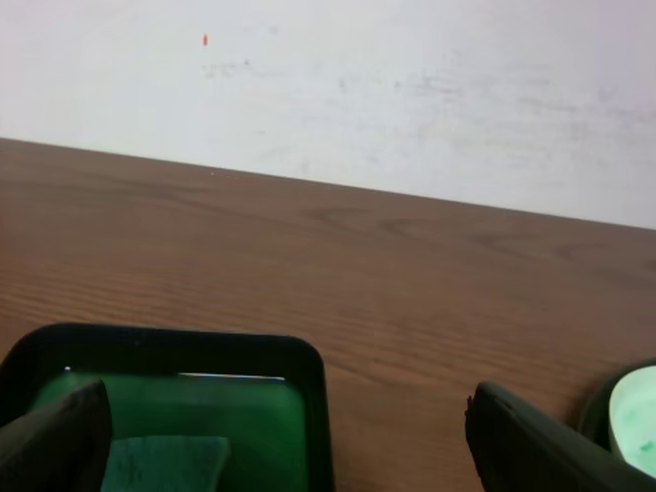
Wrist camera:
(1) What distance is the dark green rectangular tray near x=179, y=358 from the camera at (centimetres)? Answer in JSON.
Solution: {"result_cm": 28.5}
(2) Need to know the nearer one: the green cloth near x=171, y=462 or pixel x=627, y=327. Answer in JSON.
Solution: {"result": "green cloth near x=171, y=462"}
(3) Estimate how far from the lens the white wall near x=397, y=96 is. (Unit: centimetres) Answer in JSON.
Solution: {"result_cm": 53.8}
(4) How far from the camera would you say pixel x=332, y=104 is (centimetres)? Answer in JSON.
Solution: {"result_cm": 54.6}
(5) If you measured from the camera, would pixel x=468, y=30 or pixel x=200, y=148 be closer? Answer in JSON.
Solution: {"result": "pixel x=468, y=30"}
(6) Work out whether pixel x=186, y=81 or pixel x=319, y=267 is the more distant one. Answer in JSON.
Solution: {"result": "pixel x=186, y=81"}
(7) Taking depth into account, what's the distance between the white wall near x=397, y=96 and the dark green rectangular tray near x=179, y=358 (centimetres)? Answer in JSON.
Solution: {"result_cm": 40.0}
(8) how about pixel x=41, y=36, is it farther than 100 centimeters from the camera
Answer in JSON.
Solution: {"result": false}
